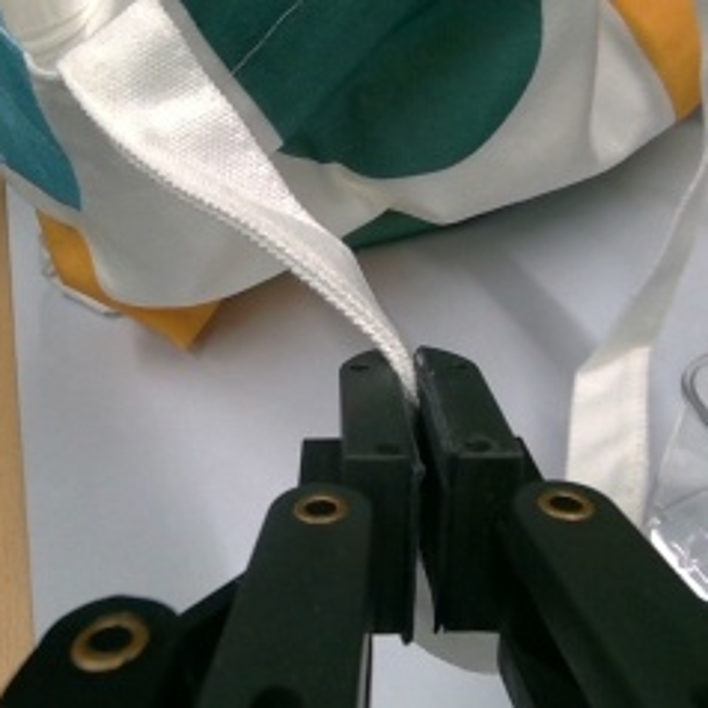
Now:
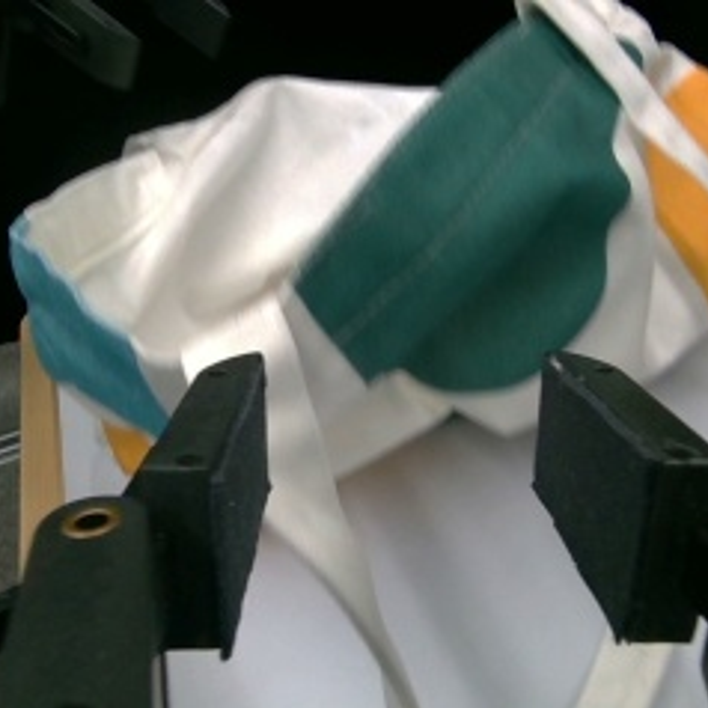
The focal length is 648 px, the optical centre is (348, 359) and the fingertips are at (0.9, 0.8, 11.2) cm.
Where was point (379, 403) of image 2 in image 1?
[307, 178]
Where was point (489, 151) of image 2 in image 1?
out of view
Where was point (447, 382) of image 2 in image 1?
[381, 170]
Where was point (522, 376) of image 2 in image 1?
[458, 158]
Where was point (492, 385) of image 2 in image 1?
[428, 169]
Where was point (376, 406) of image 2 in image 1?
[304, 180]
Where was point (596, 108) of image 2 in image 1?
out of view
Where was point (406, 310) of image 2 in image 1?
[309, 40]
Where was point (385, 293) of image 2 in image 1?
[281, 13]
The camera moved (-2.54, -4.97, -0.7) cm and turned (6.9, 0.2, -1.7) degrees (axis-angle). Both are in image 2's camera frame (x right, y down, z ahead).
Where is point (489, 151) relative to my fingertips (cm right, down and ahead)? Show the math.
Match in image 1: out of view, so can't triangulate
Depth ≈ 18.7 cm
Right of the camera = (x - centre x) * depth / focal length = (489 - 348) * 18.7 / 648 = 4.1 cm
Down from the camera = (y - centre y) * depth / focal length = (151 - 359) * 18.7 / 648 = -6.0 cm
Offset = (right, down, depth) - fingertips = (4.1, -6.0, 18.7) - (0.9, 0.8, 11.2) = (3.2, -6.8, 7.5) cm
Between the fingers? no
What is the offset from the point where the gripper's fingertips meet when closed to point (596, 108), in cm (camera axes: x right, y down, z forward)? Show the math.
Match in image 1: out of view, so can't triangulate
Depth ≈ 20.5 cm
Right of the camera = (x - centre x) * depth / focal length = (596 - 348) * 20.5 / 648 = 7.8 cm
Down from the camera = (y - centre y) * depth / focal length = (108 - 359) * 20.5 / 648 = -7.9 cm
Offset = (right, down, depth) - fingertips = (7.8, -7.9, 20.5) - (0.9, 0.8, 11.2) = (6.9, -8.7, 9.3) cm
Between the fingers? no
